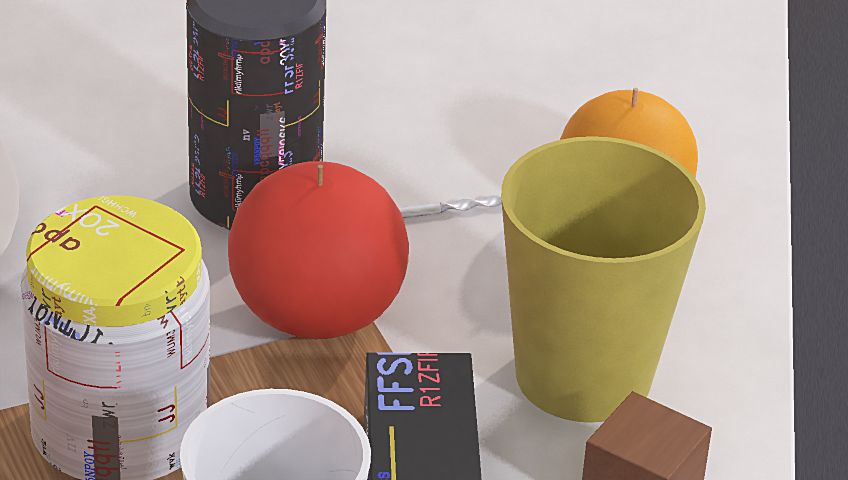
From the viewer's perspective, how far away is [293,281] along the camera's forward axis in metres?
1.154

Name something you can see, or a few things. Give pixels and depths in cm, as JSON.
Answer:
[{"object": "cup", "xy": [588, 302], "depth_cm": 111.2}, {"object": "can", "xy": [251, 95], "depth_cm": 120.8}]

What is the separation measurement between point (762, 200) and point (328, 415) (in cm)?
36.4

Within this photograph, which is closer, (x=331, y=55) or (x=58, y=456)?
(x=58, y=456)

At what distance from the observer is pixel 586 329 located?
112.5 centimetres

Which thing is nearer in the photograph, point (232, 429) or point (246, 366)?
point (232, 429)

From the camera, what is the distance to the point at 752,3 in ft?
4.741

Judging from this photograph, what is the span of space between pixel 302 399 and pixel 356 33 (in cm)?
42.1

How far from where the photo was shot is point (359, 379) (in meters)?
1.182

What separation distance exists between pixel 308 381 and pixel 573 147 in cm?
16.2

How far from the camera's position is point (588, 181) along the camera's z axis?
1172 mm

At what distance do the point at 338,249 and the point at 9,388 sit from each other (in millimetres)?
164

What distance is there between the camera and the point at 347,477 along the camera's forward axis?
3.356ft

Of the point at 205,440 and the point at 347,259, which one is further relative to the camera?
the point at 347,259

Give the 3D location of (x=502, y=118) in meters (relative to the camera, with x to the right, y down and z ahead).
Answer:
(0.041, -0.064, 1.349)

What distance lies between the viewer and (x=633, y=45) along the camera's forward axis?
1.407 m

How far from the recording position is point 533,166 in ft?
3.784

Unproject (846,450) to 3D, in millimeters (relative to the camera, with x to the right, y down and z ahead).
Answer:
(401, 200, 2443)
